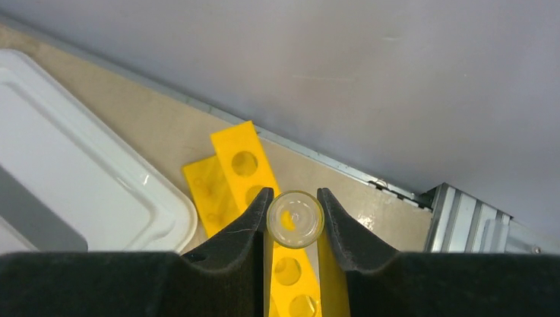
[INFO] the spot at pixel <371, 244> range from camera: 8.3 cm
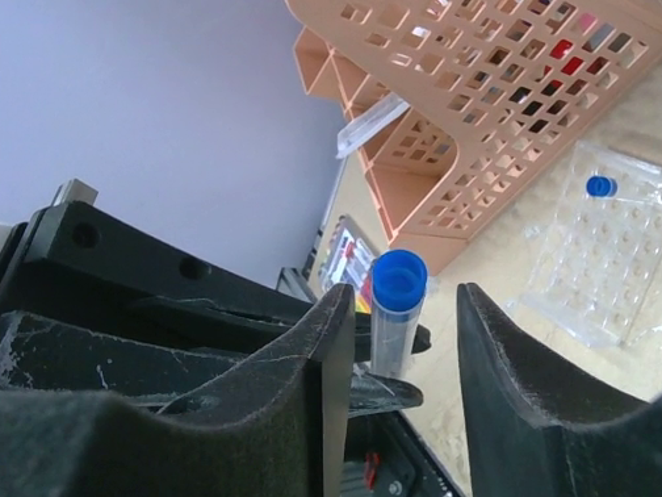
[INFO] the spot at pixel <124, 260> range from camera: 18.4 cm
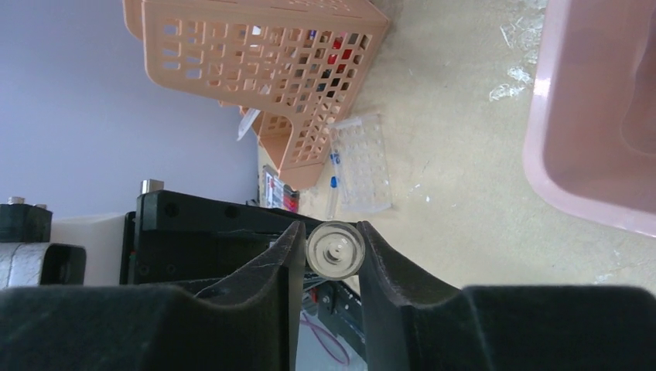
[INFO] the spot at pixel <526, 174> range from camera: 18.2 cm
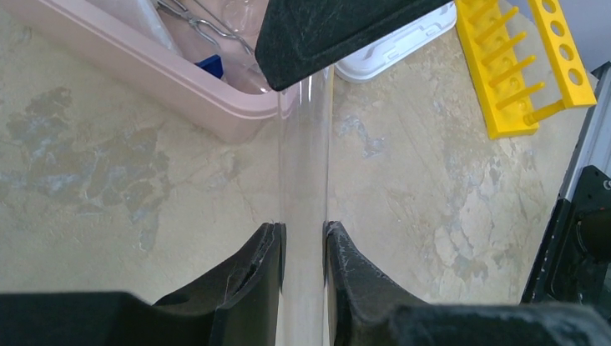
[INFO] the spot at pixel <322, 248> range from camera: 12.9 cm
